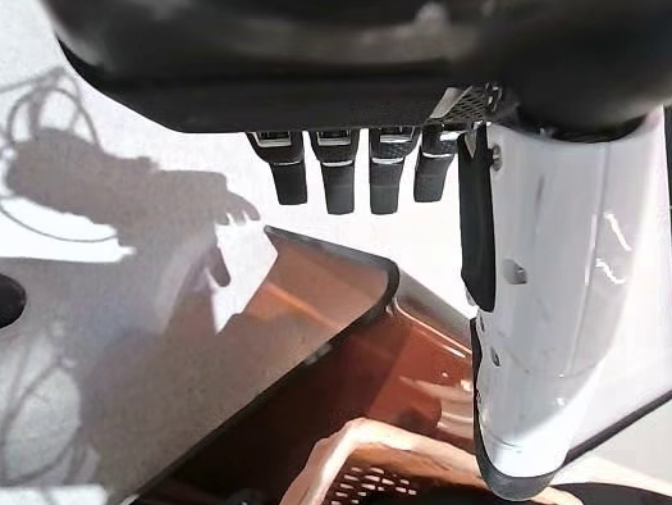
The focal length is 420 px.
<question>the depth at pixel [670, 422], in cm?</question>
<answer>87 centimeters</answer>
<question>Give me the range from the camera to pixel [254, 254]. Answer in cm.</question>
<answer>46 centimeters</answer>
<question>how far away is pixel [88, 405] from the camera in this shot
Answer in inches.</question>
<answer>16 inches</answer>
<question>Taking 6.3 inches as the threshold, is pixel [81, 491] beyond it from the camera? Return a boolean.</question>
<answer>True</answer>
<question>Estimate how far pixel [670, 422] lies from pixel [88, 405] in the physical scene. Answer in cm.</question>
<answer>110 centimeters</answer>
